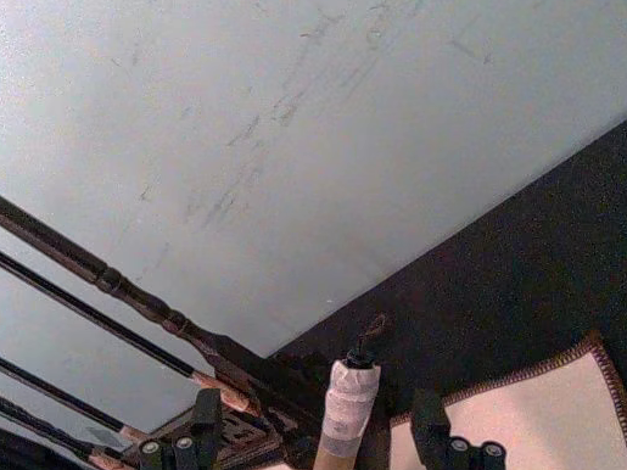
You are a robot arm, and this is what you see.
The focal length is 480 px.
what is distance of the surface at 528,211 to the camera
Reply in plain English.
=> The depth of the surface at 528,211 is 33.7 cm.
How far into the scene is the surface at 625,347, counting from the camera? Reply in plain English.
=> The camera is separated from the surface at 625,347 by 22.4 cm.
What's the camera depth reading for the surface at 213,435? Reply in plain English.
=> The surface at 213,435 appears at a camera distance of 14.2 cm.
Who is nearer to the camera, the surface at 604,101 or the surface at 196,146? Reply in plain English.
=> Between the surface at 196,146 and the surface at 604,101, the nearer to the camera turns out to be the surface at 604,101.
